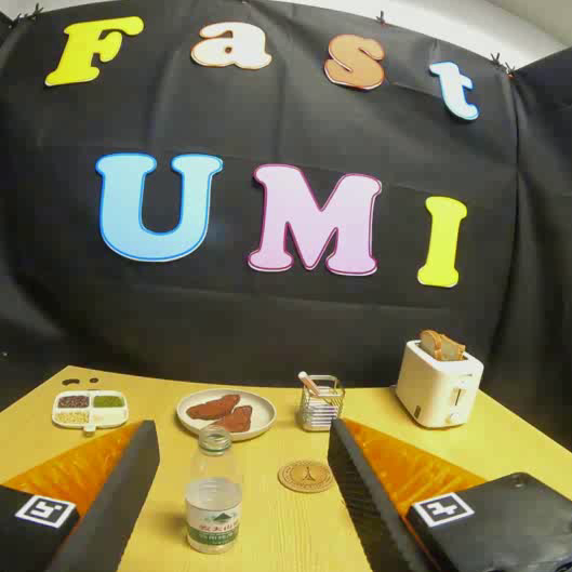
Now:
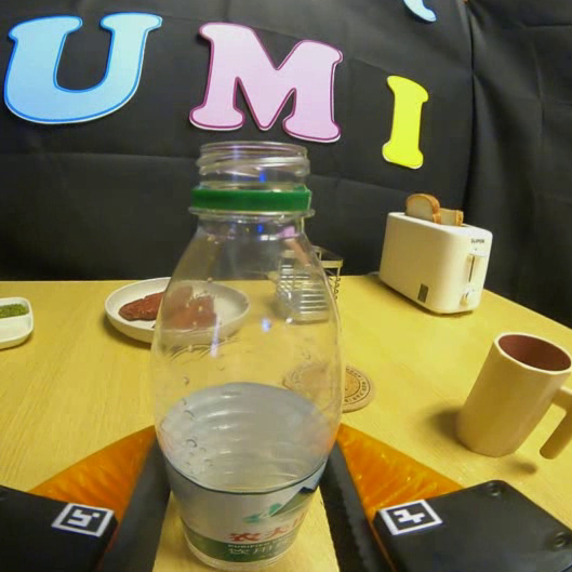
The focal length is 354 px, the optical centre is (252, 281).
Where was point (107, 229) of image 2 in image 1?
[183, 343]
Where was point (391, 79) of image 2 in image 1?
[430, 200]
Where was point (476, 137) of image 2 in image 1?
[516, 242]
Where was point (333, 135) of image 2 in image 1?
[370, 268]
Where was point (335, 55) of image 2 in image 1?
[375, 187]
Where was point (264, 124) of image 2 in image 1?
[309, 264]
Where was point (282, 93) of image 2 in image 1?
[325, 233]
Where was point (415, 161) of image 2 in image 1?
[451, 280]
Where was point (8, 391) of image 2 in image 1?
hidden
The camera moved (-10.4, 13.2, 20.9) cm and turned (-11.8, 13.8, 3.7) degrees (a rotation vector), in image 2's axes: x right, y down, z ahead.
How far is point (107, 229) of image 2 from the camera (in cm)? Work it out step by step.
Match in image 1: (183, 343)
Lens distortion: too large to triangulate
Estimated depth ≈ 61.7 cm
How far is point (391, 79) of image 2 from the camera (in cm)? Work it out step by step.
Match in image 1: (430, 200)
Lens distortion: too large to triangulate
Estimated depth ≈ 78.5 cm
